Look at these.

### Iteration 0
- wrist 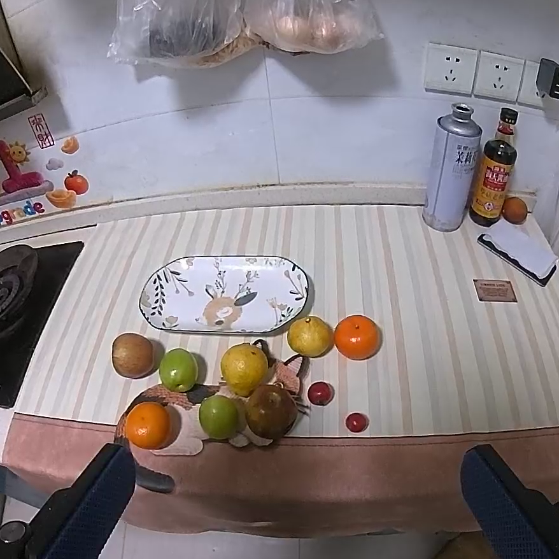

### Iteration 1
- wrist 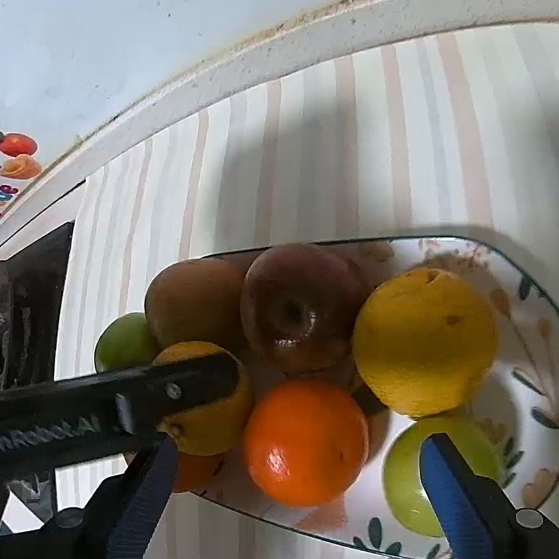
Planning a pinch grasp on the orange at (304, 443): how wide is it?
5.6 cm
